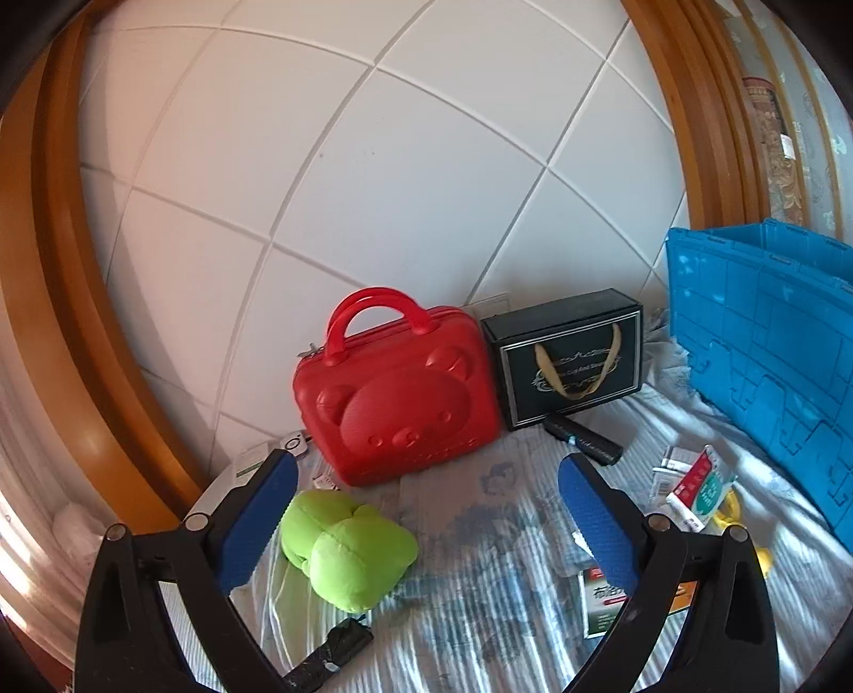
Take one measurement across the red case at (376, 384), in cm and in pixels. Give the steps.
True size ≈ 27.6 cm
Edge pixels: (300, 410), (485, 347)
Size in pixels = √((485 − 300)² + (410 − 347)²) = 195 px
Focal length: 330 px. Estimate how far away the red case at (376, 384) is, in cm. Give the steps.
Depth = focal length × true size ÷ size in pixels = 330 × 27.6 ÷ 195 = 46.7 cm
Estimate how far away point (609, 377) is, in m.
0.514
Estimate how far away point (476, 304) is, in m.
0.680
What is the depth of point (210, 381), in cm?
64.7
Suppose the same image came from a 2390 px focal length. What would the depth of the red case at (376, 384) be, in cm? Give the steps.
Depth = focal length × true size ÷ size in pixels = 2390 × 27.6 ÷ 195 = 338.3 cm
